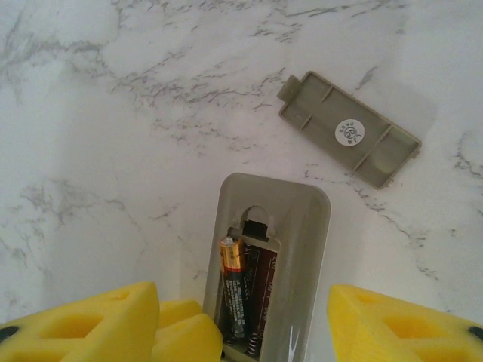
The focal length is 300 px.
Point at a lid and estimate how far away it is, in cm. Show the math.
Position in the image: (363, 139)
Edges: (284, 83), (401, 167)
Span in pixels = sqrt((401 - 284)^2 + (167 - 83)^2) = 144 px
Physical span ≈ 5.7 cm
Depth = focal length * physical span / span in pixels = 300 * 5.7 / 144 = 11.9 cm
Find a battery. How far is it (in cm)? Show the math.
Position in the image: (232, 252)
Edges: (230, 237), (240, 338)
Span in pixels = sqrt((240 - 230)^2 + (338 - 237)^2) = 101 px
Physical span ≈ 4.3 cm
Depth = focal length * physical span / span in pixels = 300 * 4.3 / 101 = 12.8 cm
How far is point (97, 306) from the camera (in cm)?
7.3
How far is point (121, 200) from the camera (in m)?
0.190
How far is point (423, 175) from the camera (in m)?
0.109
